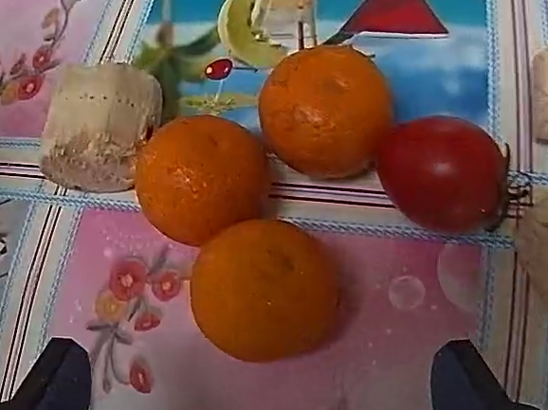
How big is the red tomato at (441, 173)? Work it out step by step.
True size ≈ 2.8 cm
Edge pixels: (441, 115), (441, 231)
Size in the image = 231 − 115 = 116 px
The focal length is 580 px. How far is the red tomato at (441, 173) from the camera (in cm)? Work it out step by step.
Depth = focal length × true size ÷ size in the image = 580 × 2.8 ÷ 116 = 14.0 cm
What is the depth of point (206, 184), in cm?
14.4
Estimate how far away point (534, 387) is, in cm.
13.1
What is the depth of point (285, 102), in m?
0.148
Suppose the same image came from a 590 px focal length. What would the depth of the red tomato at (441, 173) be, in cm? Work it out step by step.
Depth = focal length × true size ÷ size in the image = 590 × 2.8 ÷ 116 = 14.2 cm
